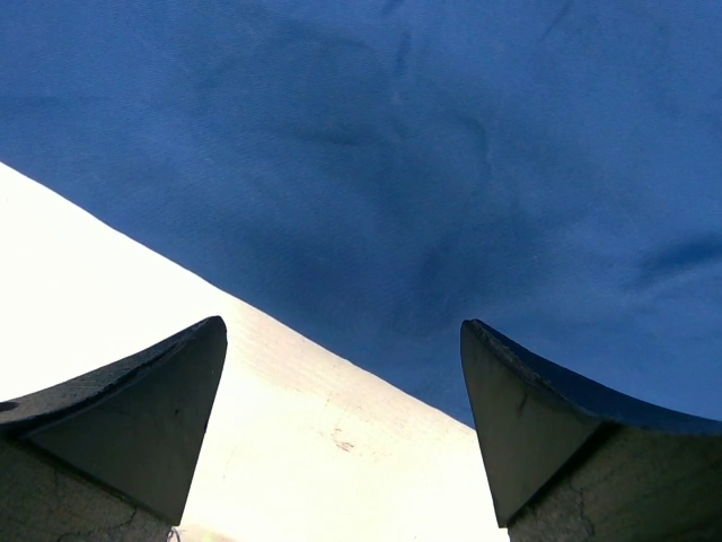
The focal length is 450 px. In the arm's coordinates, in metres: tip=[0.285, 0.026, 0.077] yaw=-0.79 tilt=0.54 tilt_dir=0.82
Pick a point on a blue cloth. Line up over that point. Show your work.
Blue cloth: pixel (387, 172)
Going straight down, the gripper lands at: (352, 268)
Gap right in the picture ≈ 0.015 m
Gap up in the picture ≈ 0.044 m
Picture right, in the arm's axes = (cos(yaw), sin(yaw)) = (cos(-0.79), sin(-0.79)) = (0.704, -0.710)
Picture up, in the arm's axes = (-sin(yaw), cos(yaw)) = (0.710, 0.704)
Move = gap right × picture right + gap up × picture up = 0.015 × (0.704, -0.710) + 0.044 × (0.710, 0.704) = (0.042, 0.020) m
Goal = tip + move = (0.285, 0.026) + (0.042, 0.020) = (0.327, 0.046) m
Distance to move = √(0.042² + 0.020²) = 0.047 m
Lined up to begin with (within 0.02 m)? 0.047 ≥ 0.02, so no
